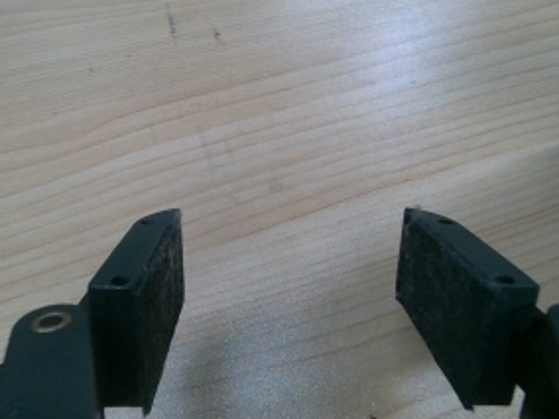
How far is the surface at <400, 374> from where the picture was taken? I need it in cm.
roughly 12 centimetres

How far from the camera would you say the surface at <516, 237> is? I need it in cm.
roughly 15 centimetres

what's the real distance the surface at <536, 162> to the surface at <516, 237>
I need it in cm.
roughly 4 centimetres

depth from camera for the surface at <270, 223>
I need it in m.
roughly 0.15 metres

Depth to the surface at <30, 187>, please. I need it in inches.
roughly 6 inches

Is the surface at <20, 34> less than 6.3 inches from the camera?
no

